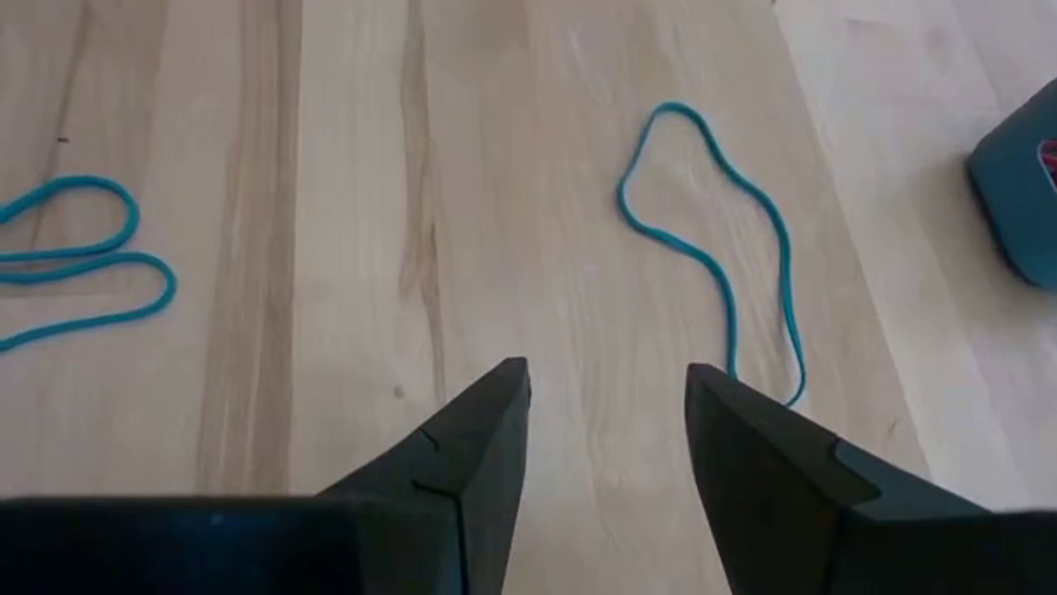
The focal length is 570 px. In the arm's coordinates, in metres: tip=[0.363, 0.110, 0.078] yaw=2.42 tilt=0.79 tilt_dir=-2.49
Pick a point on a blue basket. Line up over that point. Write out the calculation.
Blue basket: pixel (1049, 206)
Where the gripper would land: (540, 444)
Offset right in the image ~ 0.229 m
Offset up in the image ~ 0.109 m
Image right, in the arm's axes = (cos(yaw), sin(yaw)) = (cos(2.42), sin(2.42)) = (-0.751, 0.661)
Image up, in the arm's axes = (-sin(yaw), cos(yaw)) = (-0.661, -0.751)
Move = offset right * image right + offset up * image up = 0.229 * (-0.751, 0.661) + 0.109 * (-0.661, -0.751) = (-0.244, 0.070) m
Goal = tip + move = (0.363, 0.110) + (-0.244, 0.070) = (0.119, 0.180) m
Distance to move = sqrt((-0.244)**2 + 0.070**2) = 0.254 m
Lined up before the move (within 0.02 m)? 0.254 >= 0.02, so no
